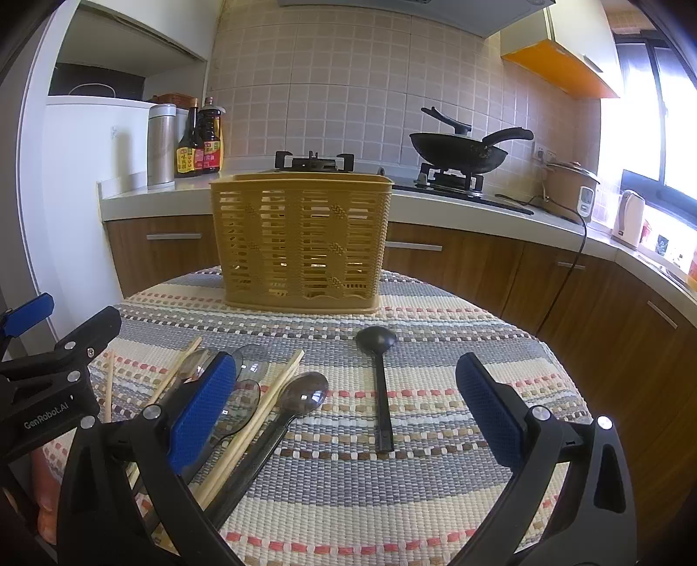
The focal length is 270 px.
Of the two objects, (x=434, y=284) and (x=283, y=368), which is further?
(x=434, y=284)

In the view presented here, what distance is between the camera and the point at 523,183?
99.6 centimetres

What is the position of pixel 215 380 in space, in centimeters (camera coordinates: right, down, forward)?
(-4.9, 3.6, 8.6)

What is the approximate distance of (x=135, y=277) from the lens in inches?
19.72

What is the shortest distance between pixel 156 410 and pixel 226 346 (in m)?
0.189

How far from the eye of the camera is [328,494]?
12.7 cm

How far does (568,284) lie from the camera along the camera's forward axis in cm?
57.5

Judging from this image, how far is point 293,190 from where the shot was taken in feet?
0.759

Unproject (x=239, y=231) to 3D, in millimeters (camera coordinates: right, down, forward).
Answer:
(-109, -53, 253)

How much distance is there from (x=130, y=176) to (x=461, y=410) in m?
0.820

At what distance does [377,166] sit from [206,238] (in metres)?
0.716

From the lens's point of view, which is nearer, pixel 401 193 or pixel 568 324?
pixel 401 193

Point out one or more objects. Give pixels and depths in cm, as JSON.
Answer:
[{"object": "round worktop", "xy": [436, 501], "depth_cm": 12.1}, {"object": "black ladle", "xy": [379, 379], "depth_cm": 21.2}, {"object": "yellow slotted utensil basket", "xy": [301, 244], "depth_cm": 25.9}]

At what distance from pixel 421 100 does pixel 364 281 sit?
94.9 centimetres

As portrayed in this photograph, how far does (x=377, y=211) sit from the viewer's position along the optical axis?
24.7 centimetres

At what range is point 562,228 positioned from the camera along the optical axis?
0.482 meters

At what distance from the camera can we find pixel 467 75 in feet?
2.558

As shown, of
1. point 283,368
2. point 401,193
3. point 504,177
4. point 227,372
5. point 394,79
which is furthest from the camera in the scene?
point 504,177
